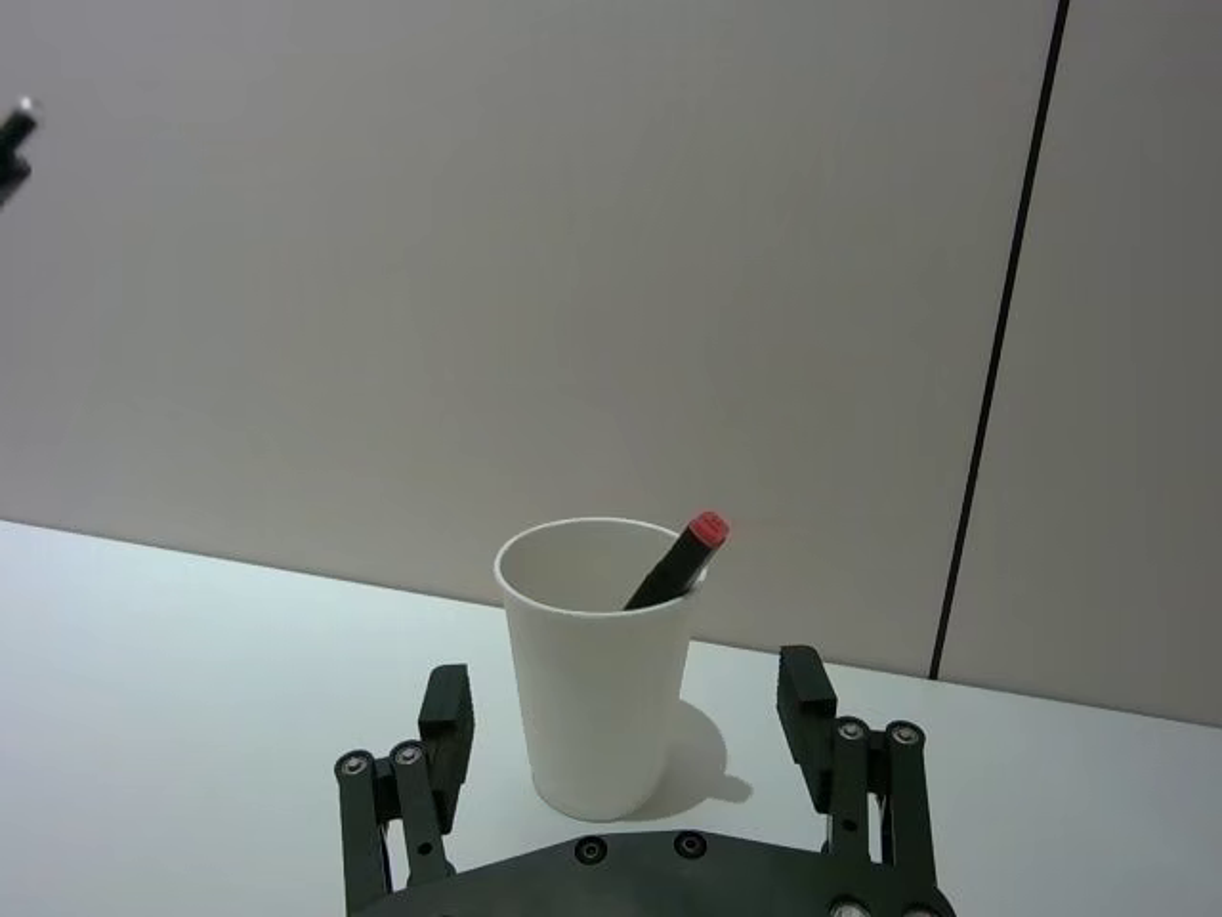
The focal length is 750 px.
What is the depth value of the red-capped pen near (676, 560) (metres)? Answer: 0.272 metres
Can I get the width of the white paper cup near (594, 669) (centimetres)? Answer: 6.6 centimetres
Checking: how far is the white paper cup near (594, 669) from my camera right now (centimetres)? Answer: 27.4 centimetres
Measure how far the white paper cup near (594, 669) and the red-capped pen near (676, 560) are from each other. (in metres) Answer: 0.050 metres
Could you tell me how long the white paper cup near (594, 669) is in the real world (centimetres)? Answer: 12.6 centimetres
